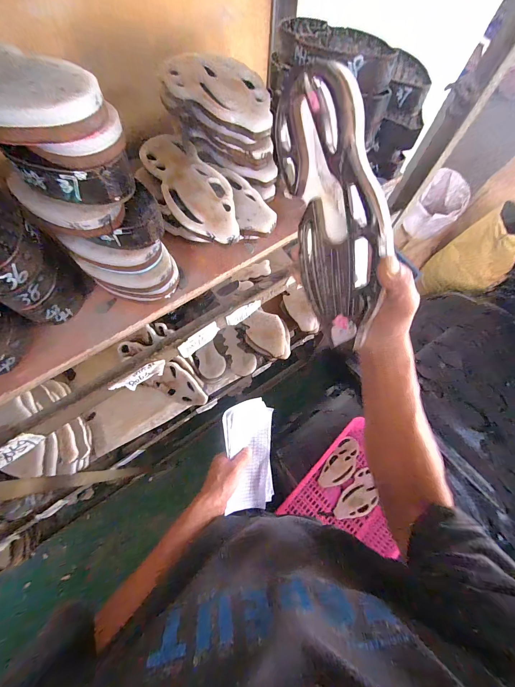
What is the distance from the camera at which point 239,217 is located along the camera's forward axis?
44.3 centimetres

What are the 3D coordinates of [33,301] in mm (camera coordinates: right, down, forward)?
(-268, -50, 330)

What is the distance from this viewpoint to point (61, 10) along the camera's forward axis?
1.317 ft

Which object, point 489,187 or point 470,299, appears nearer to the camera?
point 470,299

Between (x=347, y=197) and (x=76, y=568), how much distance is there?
1709 millimetres

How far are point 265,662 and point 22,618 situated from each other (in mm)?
1669

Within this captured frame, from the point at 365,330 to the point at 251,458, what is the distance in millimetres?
379

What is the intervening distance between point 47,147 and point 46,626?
5.797 feet

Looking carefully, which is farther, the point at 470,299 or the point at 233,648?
the point at 470,299

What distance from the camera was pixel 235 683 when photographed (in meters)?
0.171

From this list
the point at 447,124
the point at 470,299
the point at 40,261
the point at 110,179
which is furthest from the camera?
the point at 470,299

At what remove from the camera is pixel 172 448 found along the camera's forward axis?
1.363 metres

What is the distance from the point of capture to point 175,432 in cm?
137.7

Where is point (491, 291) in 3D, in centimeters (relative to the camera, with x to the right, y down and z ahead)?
(112.9, -25.2, 133.0)

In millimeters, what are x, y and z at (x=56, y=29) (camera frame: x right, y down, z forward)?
(-296, -461, 406)

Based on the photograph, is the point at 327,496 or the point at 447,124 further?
the point at 327,496

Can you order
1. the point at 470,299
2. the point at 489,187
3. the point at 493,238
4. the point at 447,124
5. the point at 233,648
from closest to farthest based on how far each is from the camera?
1. the point at 233,648
2. the point at 447,124
3. the point at 493,238
4. the point at 470,299
5. the point at 489,187

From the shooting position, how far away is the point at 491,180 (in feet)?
4.861

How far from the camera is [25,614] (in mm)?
1158

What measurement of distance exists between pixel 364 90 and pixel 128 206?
0.356 metres

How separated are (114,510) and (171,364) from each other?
3.165ft

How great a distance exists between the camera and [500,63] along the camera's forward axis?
0.338 m

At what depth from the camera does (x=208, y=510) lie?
450 millimetres
